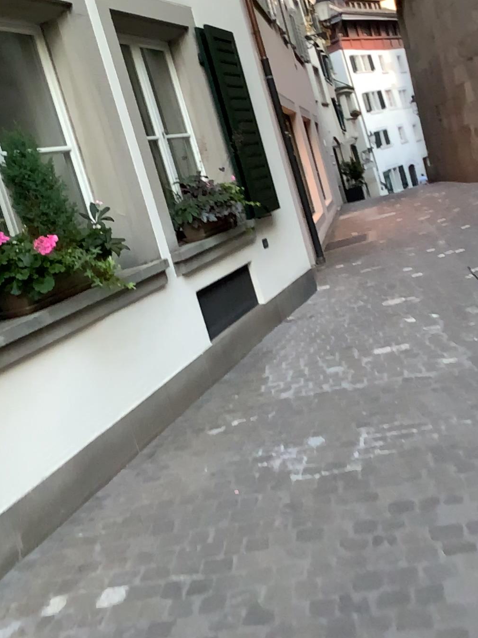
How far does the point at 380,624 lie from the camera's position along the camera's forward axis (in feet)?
7.01

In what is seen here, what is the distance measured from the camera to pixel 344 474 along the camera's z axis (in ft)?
10.3

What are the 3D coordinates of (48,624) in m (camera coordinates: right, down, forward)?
(-0.62, 0.99, 2.56)

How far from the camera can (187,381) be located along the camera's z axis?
461 cm

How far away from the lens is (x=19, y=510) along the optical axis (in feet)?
10.00

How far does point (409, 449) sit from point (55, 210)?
2.00 meters

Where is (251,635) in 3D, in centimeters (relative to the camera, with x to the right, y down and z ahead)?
(4, 91, 224)

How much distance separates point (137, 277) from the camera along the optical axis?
14.5ft

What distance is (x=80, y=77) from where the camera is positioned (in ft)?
14.0

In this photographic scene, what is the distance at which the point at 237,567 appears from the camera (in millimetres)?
2628

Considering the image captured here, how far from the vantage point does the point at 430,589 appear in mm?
2234

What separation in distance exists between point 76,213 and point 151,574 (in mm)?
1966

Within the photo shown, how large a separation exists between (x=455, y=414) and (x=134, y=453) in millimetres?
1617

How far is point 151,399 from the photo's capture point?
13.7 ft

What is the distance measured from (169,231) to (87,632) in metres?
2.76

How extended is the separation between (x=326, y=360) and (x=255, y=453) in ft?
4.72

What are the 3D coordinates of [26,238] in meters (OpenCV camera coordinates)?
(-0.99, -0.38, 3.58)

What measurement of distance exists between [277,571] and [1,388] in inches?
53.3
